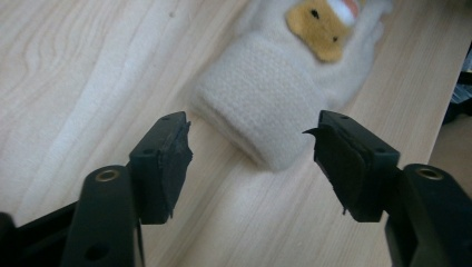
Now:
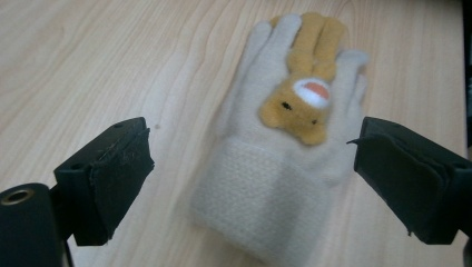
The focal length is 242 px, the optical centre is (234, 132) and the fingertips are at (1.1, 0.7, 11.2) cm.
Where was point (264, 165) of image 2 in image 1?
[280, 64]
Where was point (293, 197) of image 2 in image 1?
[298, 101]
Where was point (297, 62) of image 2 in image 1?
out of view
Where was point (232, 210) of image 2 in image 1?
[240, 97]
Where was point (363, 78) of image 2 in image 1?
[381, 26]
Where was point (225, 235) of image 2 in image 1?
[228, 118]
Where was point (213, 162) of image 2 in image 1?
[230, 52]
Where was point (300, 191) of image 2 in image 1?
[304, 99]
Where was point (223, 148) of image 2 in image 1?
[242, 41]
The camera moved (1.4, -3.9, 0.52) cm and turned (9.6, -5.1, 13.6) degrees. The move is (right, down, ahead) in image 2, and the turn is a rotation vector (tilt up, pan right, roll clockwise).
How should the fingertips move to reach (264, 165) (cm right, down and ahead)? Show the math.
In image 1: (280, 64)
Lens distortion: small
Corrected for the turn = (280, 64) rotated by (-9.6, 5.1, -13.6) degrees = (288, 94)
Parallax in y = 94 − 165 = -71 px
Pixels from centre = 94 − 132 = -38 px
Depth = (focal length × move down − pixels from centre × move ahead) ÷ parallax = (242 × (-3.9) − (-38) × 0.52) ÷ (-71) = (-943.8 − (-19.76)) ÷ (-71) = -924.04 ÷ (-71) = 13.0 cm
Right of the camera = (x − centre x) × depth ÷ focal length = (264 − 234) × 13.0 ÷ 242 = 1.6 cm
Down from the camera = (y − centre y) × depth ÷ focal length = (165 − 132) × 13.0 ÷ 242 = 1.8 cm
From the fingertips = (right, down, depth) − fingertips = (1.6, 1.8, 13.0) − (1.1, 0.7, 11.2) = (0.5, 1.1, 1.8) cm
Would the fingertips close on that exact spot? maybe
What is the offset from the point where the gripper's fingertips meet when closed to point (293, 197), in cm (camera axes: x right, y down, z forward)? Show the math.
In image 1: (298, 101)
Lens distortion: small
Corrected for the turn = (298, 101) rotated by (-9.6, 5.1, -13.6) degrees = (316, 124)
Parallax in y = 124 − 197 = -73 px
Pixels from centre = 124 − 132 = -8 px
Depth = (focal length × move down − pixels from centre × move ahead) ÷ parallax = (242 × (-3.9) − (-8) × 0.52) ÷ (-73) = (-943.8 − (-4.16)) ÷ (-73) = -939.64 ÷ (-73) = 12.9 cm
Right of the camera = (x − centre x) × depth ÷ focal length = (293 − 234) × 12.9 ÷ 242 = 3.1 cm
Down from the camera = (y − centre y) × depth ÷ focal length = (197 − 132) × 12.9 ÷ 242 = 3.5 cm
From the fingertips = (right, down, depth) − fingertips = (3.1, 3.5, 12.9) − (1.1, 0.7, 11.2) = (2.0, 2.8, 1.7) cm
Would the fingertips close on that exact spot? no
